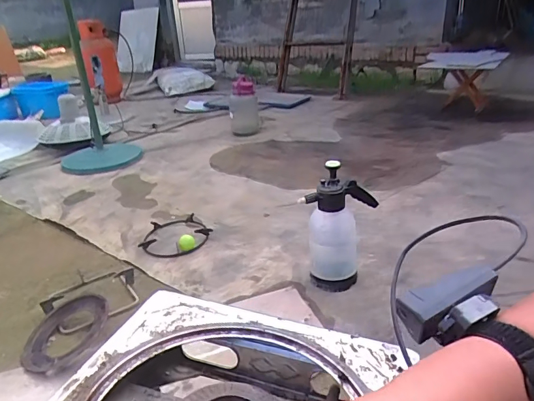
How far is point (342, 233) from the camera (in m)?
1.065
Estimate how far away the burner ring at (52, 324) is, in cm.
104.0
